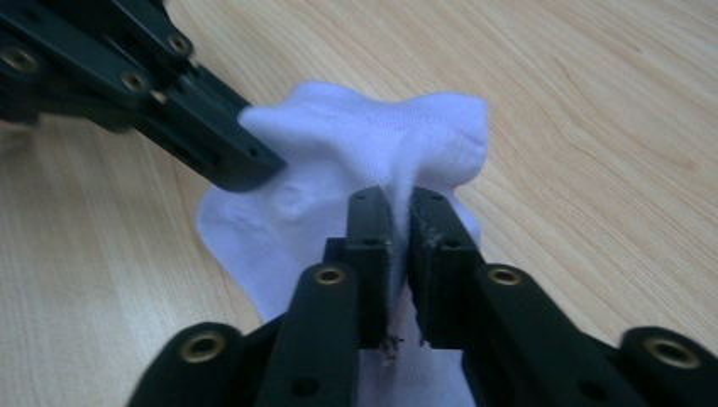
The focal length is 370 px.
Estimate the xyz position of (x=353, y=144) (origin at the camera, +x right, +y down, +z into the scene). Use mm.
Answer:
(-1, -16, 102)

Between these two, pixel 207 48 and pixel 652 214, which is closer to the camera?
pixel 652 214

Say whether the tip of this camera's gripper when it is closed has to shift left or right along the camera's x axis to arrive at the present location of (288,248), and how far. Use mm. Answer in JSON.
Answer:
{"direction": "left", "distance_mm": 36}

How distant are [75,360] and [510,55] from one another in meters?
0.272

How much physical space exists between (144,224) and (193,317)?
0.166 feet

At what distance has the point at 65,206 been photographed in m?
0.166

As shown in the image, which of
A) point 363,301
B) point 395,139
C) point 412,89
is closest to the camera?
point 363,301

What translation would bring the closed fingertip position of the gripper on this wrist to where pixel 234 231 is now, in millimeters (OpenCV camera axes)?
(-62, 3, 44)

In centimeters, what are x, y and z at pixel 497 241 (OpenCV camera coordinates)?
(6.4, 1.7, 16.8)

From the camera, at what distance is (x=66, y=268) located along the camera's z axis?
0.152m

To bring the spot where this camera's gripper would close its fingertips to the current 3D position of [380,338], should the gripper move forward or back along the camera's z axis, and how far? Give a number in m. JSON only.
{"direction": "back", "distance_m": 0.035}

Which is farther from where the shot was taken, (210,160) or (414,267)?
(210,160)

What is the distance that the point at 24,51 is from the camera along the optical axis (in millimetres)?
85

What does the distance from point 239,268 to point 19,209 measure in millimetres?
107

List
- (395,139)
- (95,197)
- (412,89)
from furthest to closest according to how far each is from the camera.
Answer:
(412,89), (95,197), (395,139)

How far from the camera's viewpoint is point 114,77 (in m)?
0.092

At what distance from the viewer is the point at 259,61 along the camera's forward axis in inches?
8.64

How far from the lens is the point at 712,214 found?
0.181 metres

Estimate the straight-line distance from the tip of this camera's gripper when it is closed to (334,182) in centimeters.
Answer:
2.2

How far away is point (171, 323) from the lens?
143 millimetres

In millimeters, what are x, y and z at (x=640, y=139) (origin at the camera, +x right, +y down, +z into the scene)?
(158, -36, 203)

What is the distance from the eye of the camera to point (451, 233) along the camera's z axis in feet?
0.263

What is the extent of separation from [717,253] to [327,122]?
0.633ft

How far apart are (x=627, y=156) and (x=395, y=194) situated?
0.549 ft

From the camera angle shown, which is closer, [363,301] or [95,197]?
[363,301]

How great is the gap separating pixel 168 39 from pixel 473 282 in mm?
105

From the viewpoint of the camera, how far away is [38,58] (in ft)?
0.281
